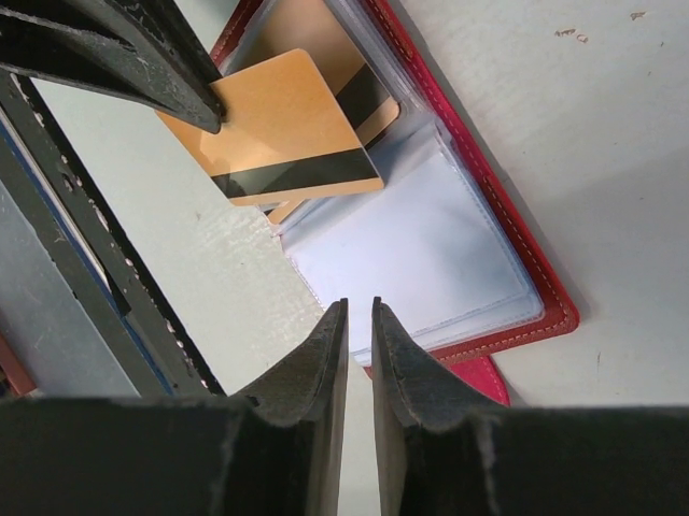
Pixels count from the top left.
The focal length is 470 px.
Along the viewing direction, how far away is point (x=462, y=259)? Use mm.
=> about 155 mm
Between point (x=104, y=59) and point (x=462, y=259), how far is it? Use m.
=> about 0.138 m
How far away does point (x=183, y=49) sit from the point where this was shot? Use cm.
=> about 15.2 cm
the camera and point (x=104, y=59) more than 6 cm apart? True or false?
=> true
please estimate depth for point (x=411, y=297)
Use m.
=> about 0.175 m
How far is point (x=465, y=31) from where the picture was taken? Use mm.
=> about 134 mm
